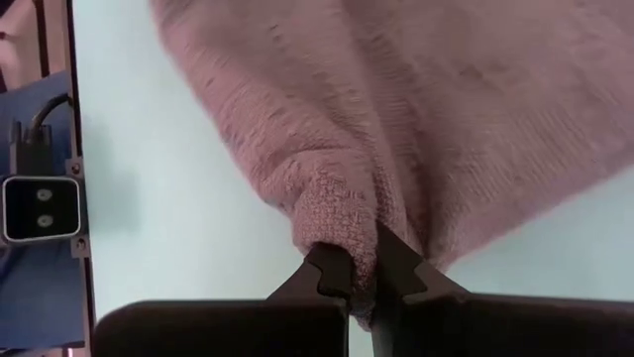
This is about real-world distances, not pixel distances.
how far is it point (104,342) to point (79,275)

0.295 m

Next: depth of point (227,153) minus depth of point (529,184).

0.075 m

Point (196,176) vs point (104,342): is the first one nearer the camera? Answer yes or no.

No

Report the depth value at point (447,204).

0.140 m

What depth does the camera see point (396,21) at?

0.163 m

